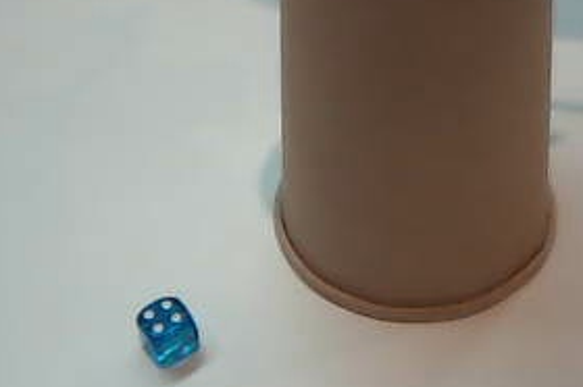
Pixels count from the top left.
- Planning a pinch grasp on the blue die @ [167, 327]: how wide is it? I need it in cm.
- 1.2 cm
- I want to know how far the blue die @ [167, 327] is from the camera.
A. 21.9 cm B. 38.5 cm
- A. 21.9 cm
